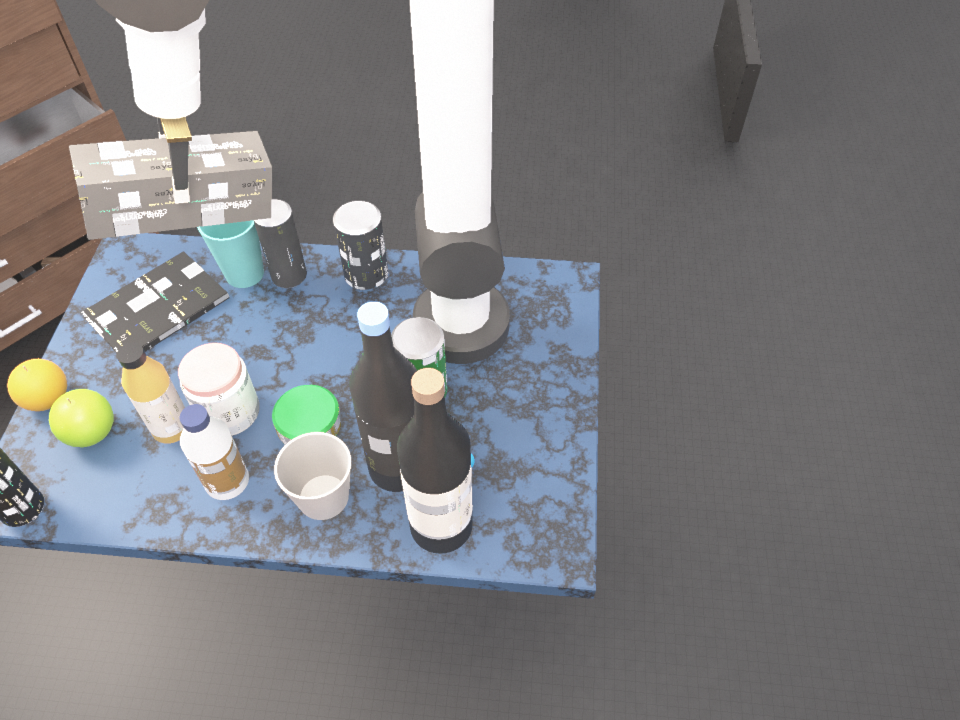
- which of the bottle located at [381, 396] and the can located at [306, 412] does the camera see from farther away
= can
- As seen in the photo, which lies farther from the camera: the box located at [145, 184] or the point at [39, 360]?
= point at [39, 360]
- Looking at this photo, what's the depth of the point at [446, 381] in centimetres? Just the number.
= 110.5
